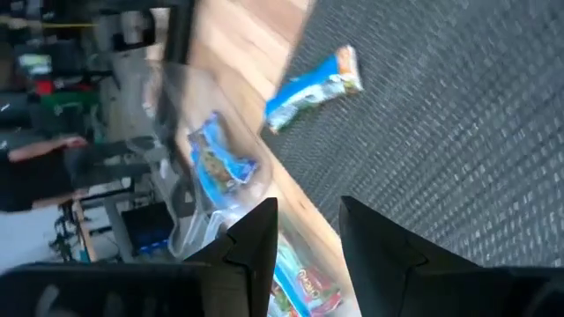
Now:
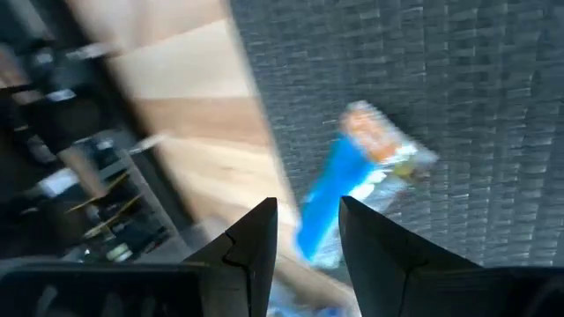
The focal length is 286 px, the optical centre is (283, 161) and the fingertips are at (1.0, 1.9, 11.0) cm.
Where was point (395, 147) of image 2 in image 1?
[351, 73]
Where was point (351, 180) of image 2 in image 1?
[325, 79]
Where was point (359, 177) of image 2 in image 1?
[329, 76]
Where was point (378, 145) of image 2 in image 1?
[346, 68]
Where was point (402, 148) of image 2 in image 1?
[352, 73]
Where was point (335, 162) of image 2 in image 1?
[322, 66]
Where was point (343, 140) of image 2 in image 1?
[332, 58]
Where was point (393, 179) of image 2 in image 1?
[341, 87]
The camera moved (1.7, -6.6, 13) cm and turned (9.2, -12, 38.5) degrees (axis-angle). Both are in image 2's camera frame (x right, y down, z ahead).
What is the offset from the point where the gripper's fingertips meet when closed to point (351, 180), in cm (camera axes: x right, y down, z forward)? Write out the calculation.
In image 1: (325, 79)
Lens distortion: small
Without the rotation = (325, 79) rotated by (-9.2, 12, -38.5) degrees = (335, 94)
Disparity in y = 94 − 180 = -86 px
Pixels from centre = 94 − 161 = -67 px
Depth = (focal length × move down − pixels from centre × move ahead) / disparity = (286 × (-6.6) − (-67) × 13) / (-86) = (-1887.6 − (-871)) / (-86) = -1016.6 / (-86) = 11.8 cm
Right of the camera = (x − centre x) × depth / focal length = (351 − 283) × 11.8 / 286 = 2.8 cm
Down from the camera = (y − centre y) × depth / focal length = (180 − 161) × 11.8 / 286 = 0.8 cm
Offset = (right, down, depth) − fingertips = (2.8, 0.8, 11.8) − (1.0, 1.9, 11.0) = (1.8, -1.1, 0.8) cm
Between the fingers? maybe
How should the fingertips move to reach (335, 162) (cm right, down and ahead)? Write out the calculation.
In image 1: (322, 66)
Lens distortion: small
Without the rotation = (322, 66) rotated by (-9.2, 12, -38.5) degrees = (325, 87)
Disparity in y = 87 − 162 = -75 px
Pixels from centre = 87 − 161 = -74 px
Depth = (focal length × move down − pixels from centre × move ahead) / disparity = (286 × (-6.6) − (-74) × 13) / (-75) = (-1887.6 − (-962)) / (-75) = -925.6 / (-75) = 12.3 cm
Right of the camera = (x − centre x) × depth / focal length = (335 − 283) × 12.3 / 286 = 2.2 cm
Down from the camera = (y − centre y) × depth / focal length = (162 − 161) × 12.3 / 286 = 0.0 cm
Offset = (right, down, depth) − fingertips = (2.2, 0.0, 12.3) − (1.0, 1.9, 11.0) = (1.2, -1.9, 1.3) cm
Between the fingers? no
